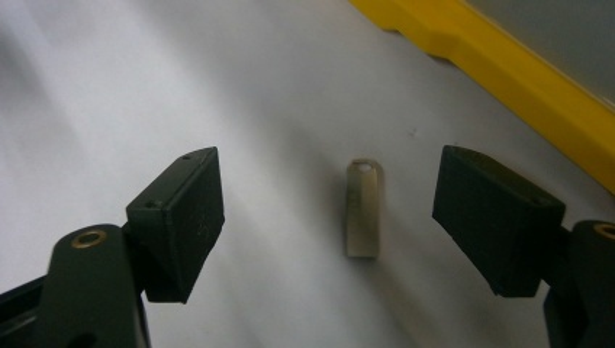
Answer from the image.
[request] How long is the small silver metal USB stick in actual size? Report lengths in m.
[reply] 0.04 m
